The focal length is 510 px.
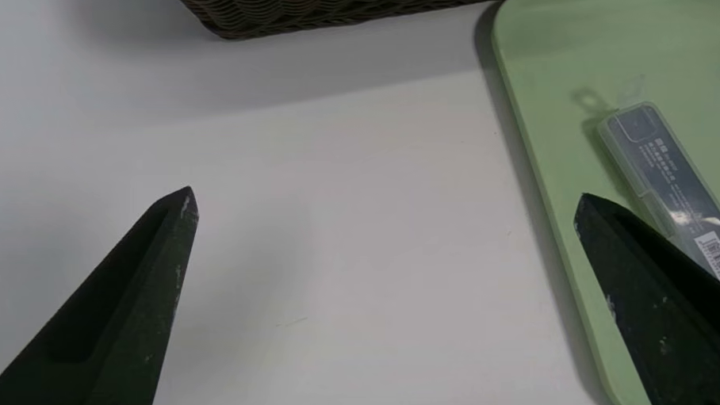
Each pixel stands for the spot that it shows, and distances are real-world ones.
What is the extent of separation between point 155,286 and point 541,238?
241mm

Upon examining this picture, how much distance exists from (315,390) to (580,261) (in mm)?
160

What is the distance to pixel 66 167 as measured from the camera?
29.1 centimetres

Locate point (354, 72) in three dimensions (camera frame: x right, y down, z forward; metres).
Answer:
(-0.004, -0.080, 0.320)

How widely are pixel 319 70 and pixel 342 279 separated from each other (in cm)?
13.1

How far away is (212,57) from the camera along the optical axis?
319mm

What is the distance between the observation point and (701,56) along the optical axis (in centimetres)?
33.2

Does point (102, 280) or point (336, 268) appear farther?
point (336, 268)

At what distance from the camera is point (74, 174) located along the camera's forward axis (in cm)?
29.0

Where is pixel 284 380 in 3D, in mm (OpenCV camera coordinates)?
(-39, 92, 259)

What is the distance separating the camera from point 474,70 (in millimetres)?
324

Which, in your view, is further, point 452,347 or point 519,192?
point 519,192

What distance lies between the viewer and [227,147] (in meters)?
0.300

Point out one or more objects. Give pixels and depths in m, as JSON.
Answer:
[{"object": "grey case", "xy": [683, 199], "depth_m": 0.284}]

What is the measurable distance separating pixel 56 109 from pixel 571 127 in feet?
1.018

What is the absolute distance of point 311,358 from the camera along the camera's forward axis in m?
0.263

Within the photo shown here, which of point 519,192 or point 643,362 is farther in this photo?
point 519,192

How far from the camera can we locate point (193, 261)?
10.91 inches
